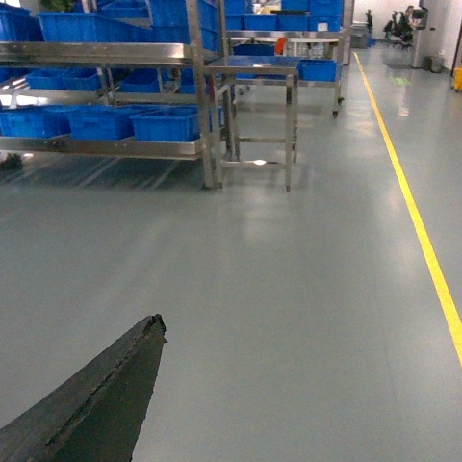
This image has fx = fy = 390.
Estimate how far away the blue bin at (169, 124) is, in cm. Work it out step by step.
True size ≈ 38.9 cm
Edges: (134, 128), (198, 122)
Apparent size = √((198 − 134)² + (128 − 122)²) = 64 px
Depth = focal length × true size / apparent size = 390 × 38.9 / 64 = 237.0 cm
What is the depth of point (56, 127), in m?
2.506
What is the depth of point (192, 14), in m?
2.089
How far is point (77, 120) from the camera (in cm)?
240.7
